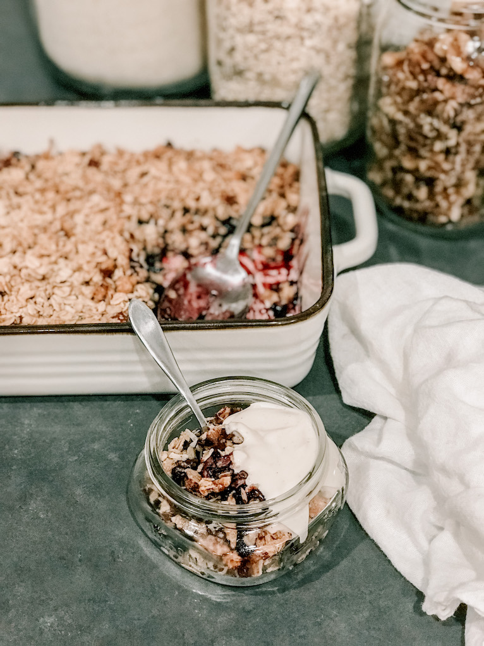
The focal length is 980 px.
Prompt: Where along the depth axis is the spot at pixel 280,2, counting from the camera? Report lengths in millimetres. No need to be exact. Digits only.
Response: 585

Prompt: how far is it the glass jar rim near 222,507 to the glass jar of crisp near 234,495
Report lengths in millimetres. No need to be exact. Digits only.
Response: 13

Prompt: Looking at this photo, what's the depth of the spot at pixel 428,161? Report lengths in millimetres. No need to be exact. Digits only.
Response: 581

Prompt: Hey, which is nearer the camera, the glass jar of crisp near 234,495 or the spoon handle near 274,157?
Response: glass jar of crisp

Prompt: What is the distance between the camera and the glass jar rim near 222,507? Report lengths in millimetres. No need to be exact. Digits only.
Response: 412

